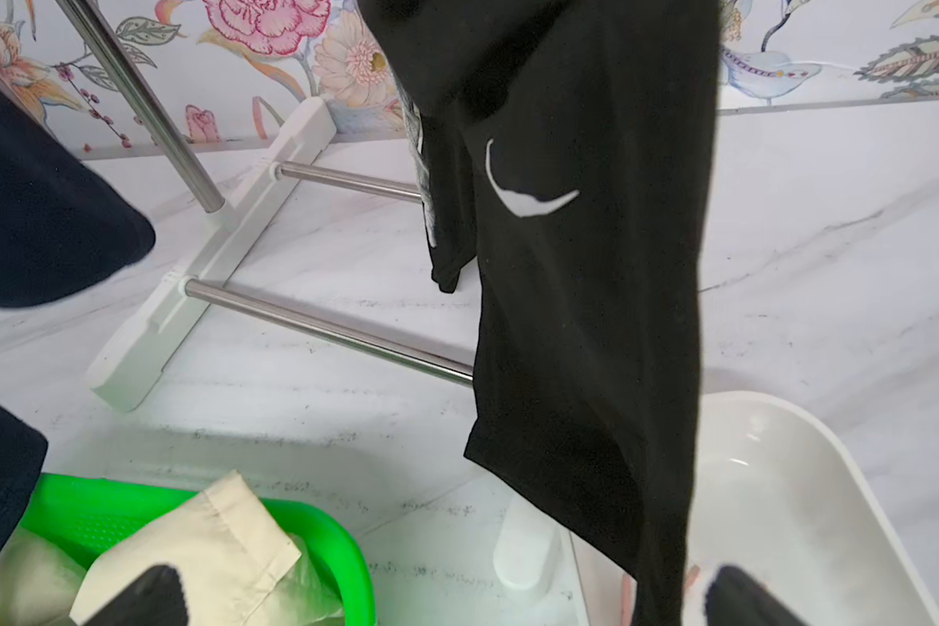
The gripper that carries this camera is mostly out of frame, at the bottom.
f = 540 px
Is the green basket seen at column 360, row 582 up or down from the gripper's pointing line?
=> down
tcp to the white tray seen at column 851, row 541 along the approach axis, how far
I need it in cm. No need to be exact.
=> 15
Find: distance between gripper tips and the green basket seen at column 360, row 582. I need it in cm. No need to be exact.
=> 20
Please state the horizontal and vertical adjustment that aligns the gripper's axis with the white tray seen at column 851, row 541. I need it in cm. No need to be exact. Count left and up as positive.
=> -23, -16
